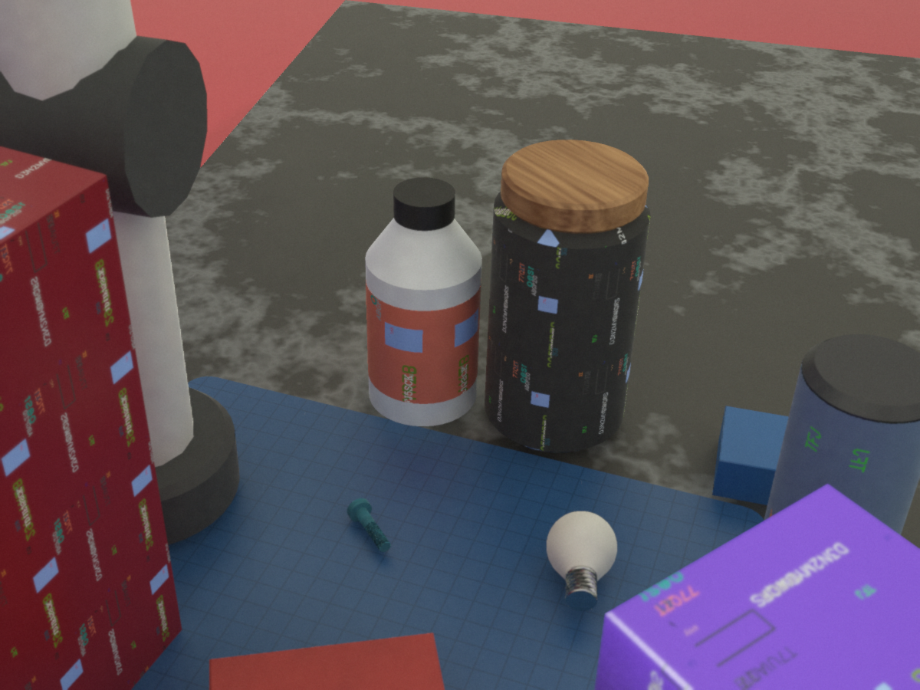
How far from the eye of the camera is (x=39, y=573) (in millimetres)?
404

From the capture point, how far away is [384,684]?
452 millimetres

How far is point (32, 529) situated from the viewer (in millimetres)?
394

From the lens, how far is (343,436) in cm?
61.3

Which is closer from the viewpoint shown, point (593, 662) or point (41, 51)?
point (41, 51)

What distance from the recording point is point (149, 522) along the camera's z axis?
45.9cm

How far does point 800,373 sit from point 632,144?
47.4cm

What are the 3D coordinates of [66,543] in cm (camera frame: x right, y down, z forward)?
(-13.7, 6.9, 41.3)

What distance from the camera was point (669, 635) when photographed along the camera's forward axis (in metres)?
0.25

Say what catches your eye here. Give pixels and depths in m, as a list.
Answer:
- bolt [364, 517]: 0.554 m
- jar [564, 293]: 0.543 m

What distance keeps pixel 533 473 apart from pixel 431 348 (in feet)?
0.27

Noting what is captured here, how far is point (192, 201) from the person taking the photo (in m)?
0.81

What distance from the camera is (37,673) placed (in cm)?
41.9

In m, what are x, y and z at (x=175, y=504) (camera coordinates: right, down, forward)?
(-0.127, 0.071, 0.532)

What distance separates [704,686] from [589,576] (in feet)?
0.89

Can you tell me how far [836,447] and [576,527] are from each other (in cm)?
12.6

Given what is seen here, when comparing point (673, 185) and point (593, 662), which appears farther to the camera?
point (673, 185)

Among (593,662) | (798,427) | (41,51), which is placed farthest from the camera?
(593,662)
